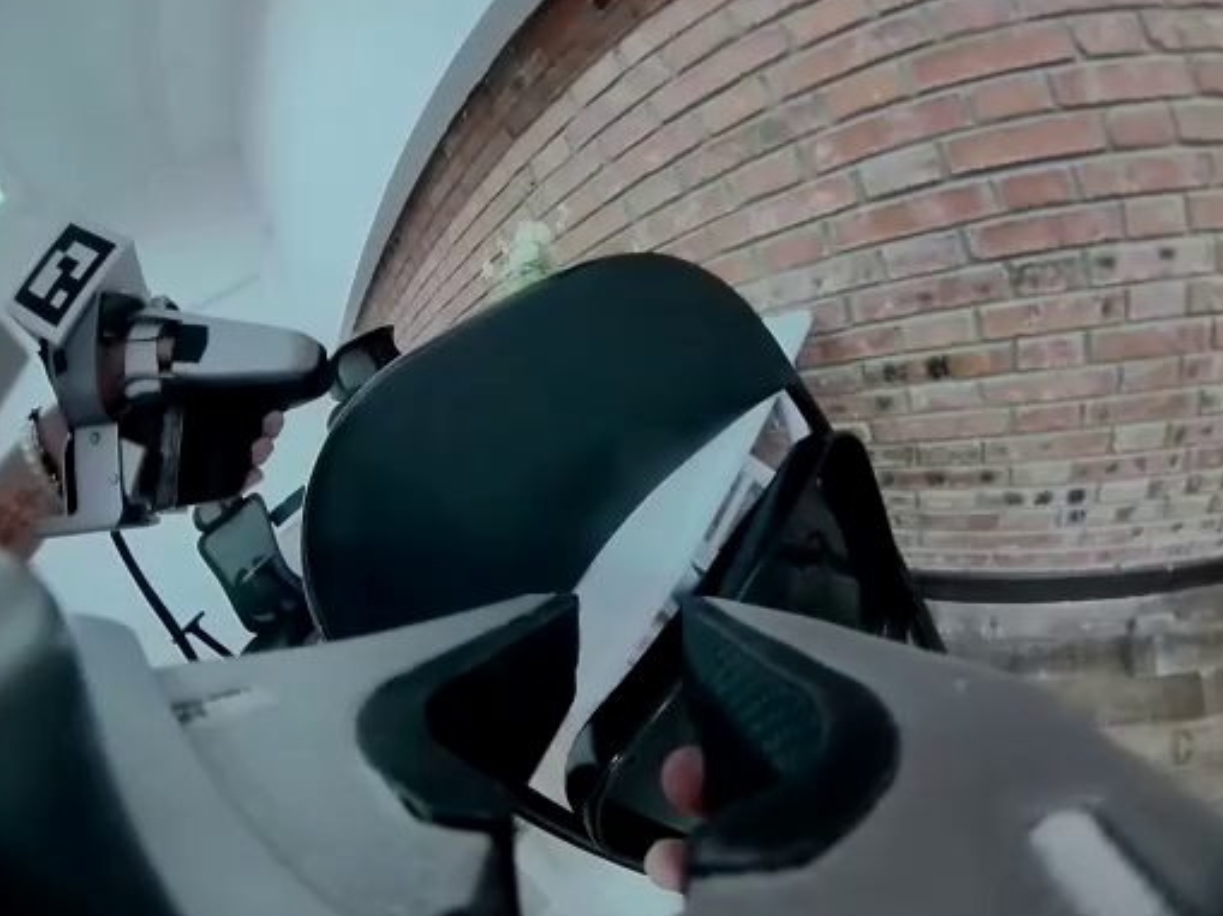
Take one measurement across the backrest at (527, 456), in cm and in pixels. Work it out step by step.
Physical span ~ 17.9 cm
Edges: (425, 344), (604, 542)
Span in pixels = sqrt((604 - 425)**2 + (542 - 344)**2) = 267 px
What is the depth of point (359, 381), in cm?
93.7
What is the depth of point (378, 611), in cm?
15.8
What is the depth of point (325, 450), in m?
0.17
